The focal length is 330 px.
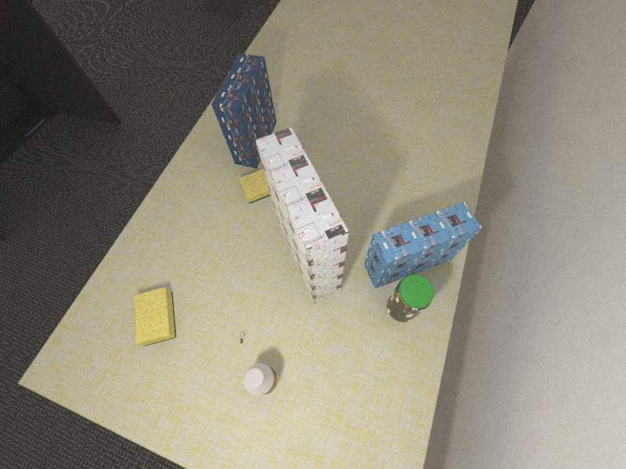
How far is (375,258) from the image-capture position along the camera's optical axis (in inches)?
24.96

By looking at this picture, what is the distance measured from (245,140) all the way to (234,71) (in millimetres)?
146

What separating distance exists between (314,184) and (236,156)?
0.432 m

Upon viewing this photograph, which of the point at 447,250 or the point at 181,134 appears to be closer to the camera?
the point at 447,250

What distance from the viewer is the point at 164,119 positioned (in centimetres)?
181.5

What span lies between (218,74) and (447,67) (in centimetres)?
142.4

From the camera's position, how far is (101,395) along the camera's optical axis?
643mm

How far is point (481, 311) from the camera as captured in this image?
35.04 inches

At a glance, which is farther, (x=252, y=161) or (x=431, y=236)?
(x=252, y=161)

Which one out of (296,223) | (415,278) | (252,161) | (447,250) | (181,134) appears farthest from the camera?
(181,134)

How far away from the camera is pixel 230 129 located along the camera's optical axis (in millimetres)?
746

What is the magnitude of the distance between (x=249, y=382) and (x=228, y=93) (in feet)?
1.861

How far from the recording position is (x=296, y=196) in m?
0.465

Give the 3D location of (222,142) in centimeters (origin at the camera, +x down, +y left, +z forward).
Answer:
(-25.1, 24.6, 90.4)

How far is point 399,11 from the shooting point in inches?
44.19

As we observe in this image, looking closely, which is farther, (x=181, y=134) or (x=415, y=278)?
(x=181, y=134)

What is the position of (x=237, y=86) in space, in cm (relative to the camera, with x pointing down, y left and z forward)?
(-31.6, 16.1, 70.7)

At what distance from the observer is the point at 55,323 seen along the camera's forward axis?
1353 mm

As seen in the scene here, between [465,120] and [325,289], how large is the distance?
2.072 ft

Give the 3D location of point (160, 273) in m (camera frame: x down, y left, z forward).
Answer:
(0.087, 0.345, 0.747)

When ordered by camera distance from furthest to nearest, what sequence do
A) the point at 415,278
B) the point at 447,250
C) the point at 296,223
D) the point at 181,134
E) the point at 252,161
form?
1. the point at 181,134
2. the point at 252,161
3. the point at 447,250
4. the point at 415,278
5. the point at 296,223

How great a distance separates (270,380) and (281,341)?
0.113 metres

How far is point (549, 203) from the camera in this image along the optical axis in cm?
71.2
